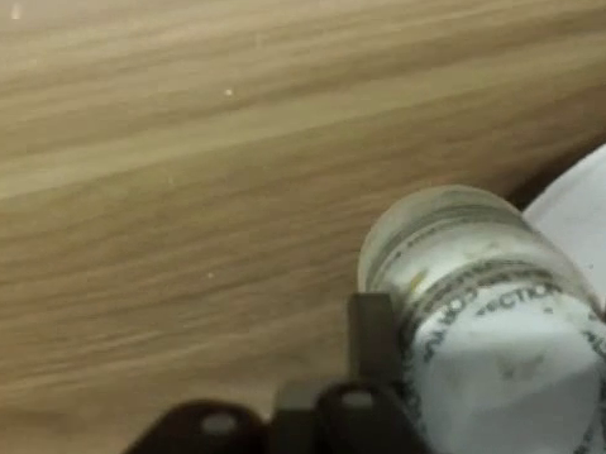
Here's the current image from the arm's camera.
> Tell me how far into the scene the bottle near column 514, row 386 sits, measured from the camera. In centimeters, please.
15.2 centimeters
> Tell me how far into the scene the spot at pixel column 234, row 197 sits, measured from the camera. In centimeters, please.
30.3 centimeters
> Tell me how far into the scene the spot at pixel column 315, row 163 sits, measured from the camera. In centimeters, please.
29.7 centimeters
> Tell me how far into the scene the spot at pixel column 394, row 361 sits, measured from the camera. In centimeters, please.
13.8 centimeters
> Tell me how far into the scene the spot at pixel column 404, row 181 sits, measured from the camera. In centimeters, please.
29.7 centimeters
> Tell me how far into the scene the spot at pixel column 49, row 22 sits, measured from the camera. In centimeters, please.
28.8 centimeters
